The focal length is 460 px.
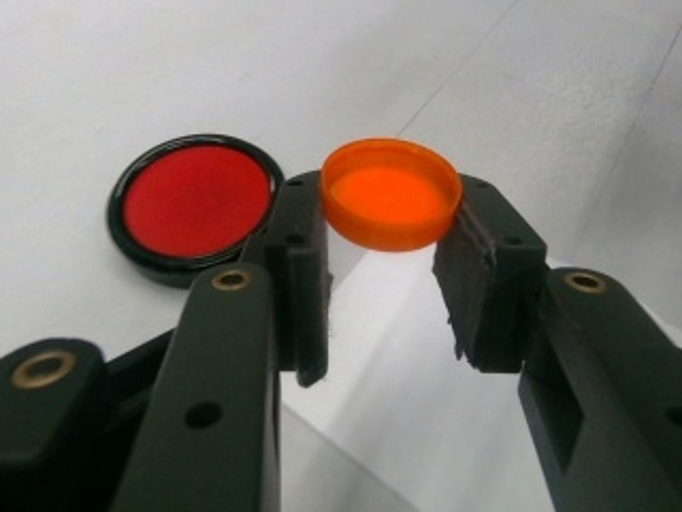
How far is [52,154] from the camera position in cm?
20.9

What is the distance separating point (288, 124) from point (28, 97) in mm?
129

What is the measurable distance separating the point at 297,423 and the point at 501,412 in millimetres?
67

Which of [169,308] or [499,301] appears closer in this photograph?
[499,301]

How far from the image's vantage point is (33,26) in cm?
26.0

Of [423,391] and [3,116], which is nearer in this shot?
[423,391]

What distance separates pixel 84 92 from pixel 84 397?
0.756 feet

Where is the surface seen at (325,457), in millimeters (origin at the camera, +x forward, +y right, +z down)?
(142, -5, 62)

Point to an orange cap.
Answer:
[391,193]

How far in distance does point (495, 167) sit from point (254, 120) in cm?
11.5

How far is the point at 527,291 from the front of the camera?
0.07m

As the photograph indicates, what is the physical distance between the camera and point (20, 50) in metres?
0.25

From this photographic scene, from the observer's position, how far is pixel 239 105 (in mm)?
229

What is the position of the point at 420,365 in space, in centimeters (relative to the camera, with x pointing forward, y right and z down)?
(15.9, 2.8, 3.8)

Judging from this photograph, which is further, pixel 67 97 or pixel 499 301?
pixel 67 97

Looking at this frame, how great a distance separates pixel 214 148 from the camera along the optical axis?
196 mm

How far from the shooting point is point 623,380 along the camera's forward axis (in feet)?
0.15

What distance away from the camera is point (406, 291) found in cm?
17.4
